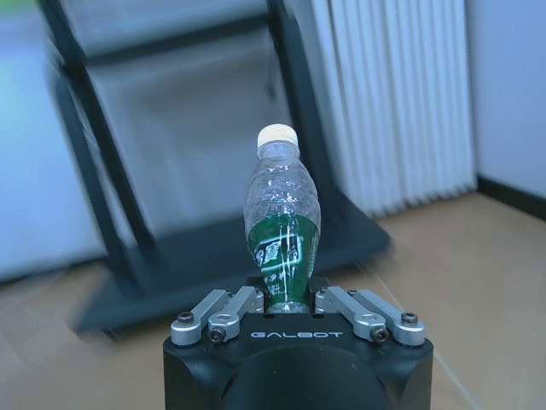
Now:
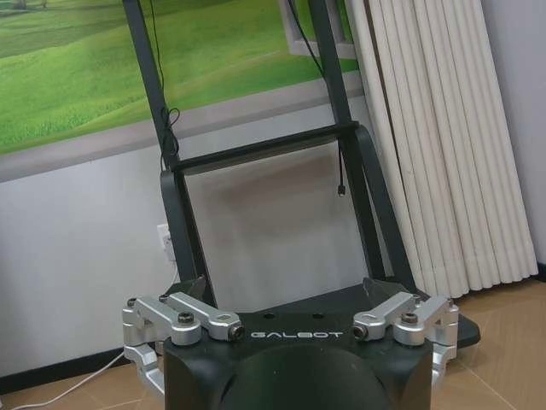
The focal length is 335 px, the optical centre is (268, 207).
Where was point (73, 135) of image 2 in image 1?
out of view
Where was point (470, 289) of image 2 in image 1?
[407, 206]
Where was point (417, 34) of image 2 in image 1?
out of view
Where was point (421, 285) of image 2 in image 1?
[355, 199]
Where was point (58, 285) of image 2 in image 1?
out of view
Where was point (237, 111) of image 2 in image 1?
out of view
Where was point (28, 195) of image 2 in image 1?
out of view
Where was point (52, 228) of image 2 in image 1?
out of view
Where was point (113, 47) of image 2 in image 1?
out of view
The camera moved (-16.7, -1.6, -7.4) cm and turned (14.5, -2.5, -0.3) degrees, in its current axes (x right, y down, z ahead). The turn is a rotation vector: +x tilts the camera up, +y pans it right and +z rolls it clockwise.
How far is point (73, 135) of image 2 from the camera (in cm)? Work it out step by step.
Match in image 1: out of view, so can't triangulate
Estimated depth ≈ 105.4 cm
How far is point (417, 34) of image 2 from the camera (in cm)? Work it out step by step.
Match in image 1: out of view, so can't triangulate
Estimated depth ≈ 93.5 cm
